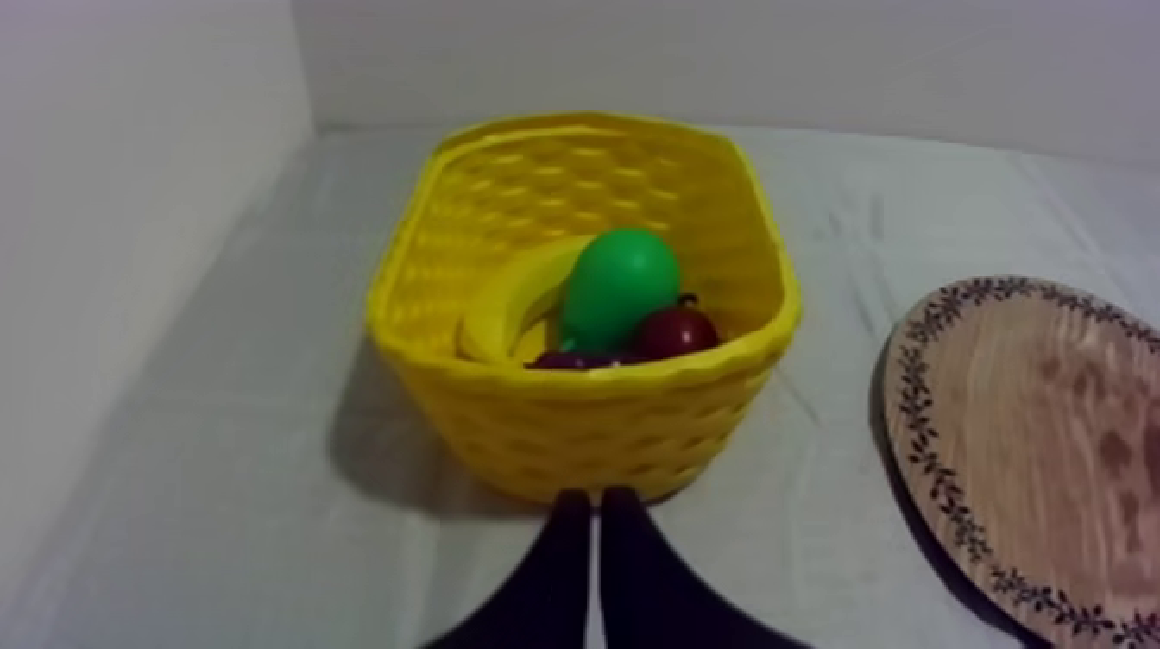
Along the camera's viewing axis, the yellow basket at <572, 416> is 243 millimetres out.
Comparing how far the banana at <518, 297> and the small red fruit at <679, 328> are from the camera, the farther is the banana.
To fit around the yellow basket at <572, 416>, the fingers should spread 178 millimetres.
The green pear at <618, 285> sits 358 millimetres from the camera.
